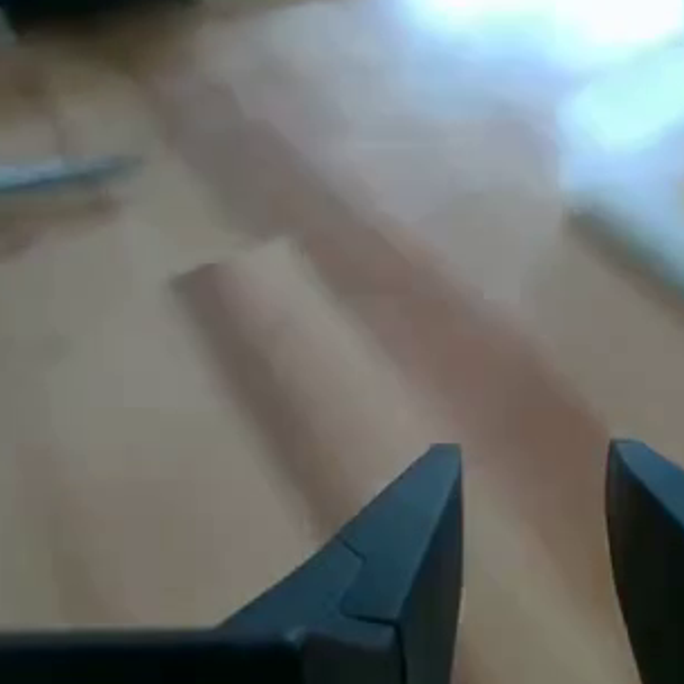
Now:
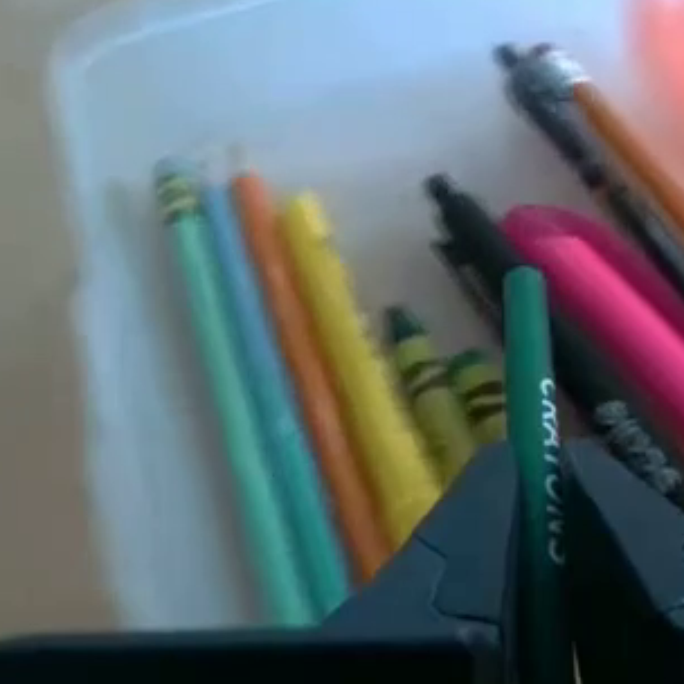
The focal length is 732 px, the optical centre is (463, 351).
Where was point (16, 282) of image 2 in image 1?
[491, 259]
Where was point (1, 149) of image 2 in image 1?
[410, 193]
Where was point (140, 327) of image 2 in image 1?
[588, 269]
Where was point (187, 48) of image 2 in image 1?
[480, 123]
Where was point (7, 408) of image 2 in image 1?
[546, 320]
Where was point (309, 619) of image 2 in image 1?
on the gripper
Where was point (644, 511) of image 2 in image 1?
on the gripper
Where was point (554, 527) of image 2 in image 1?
on the gripper
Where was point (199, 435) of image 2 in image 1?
[667, 312]
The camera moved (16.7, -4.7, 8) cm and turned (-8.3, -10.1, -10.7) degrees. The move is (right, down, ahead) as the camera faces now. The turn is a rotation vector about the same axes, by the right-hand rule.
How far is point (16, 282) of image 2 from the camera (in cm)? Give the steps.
Same point in image 1: (491, 259)
Lens distortion: small
With the camera's turn undone = (491, 259) rotated by (8.3, 10.1, 10.7) degrees = (653, 165)
Parallax in x = 653 - 16 = 637 px
Pixels from centre = 653 - 463 = 190 px
Depth = (focal length * move right - pixels from centre * move ahead) / parallax = (732 * 16.7 - 190 * 8) / 637 = (12224.4 - 1520) / 637 = 10704.4 / 637 = 16.8 cm
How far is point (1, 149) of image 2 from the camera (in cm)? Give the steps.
Same point in image 1: (410, 193)
Lens distortion: small
With the camera's turn undone = (410, 193) rotated by (8.3, 10.1, 10.7) degrees = (582, 81)
Parallax in x = 582 - 1 = 581 px
Pixels from centre = 582 - 463 = 119 px
Depth = (focal length * move right - pixels from centre * move ahead) / parallax = (732 * 16.7 - 119 * 8) / 581 = (12224.4 - 952) / 581 = 11272.4 / 581 = 19.4 cm
